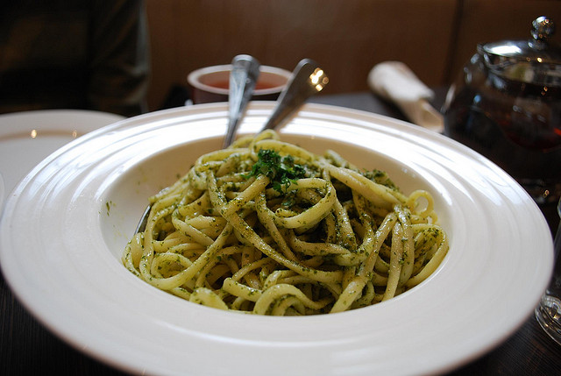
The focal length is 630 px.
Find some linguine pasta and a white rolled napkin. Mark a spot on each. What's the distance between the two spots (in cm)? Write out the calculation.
Linguine pasta: pixel (286, 233), depth ≈ 30.1 cm
White rolled napkin: pixel (406, 93), depth ≈ 47.5 cm
Difference in the image plane ≈ 13.0 cm
Depth difference = 47.5 − 30.1 = 17.4 cm
Total distance = √(difference in the image plane² + depth difference²) = √(13.0² + 17.4²) = 21.7 cm
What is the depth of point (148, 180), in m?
0.34
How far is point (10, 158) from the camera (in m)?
0.37
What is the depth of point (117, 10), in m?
0.56
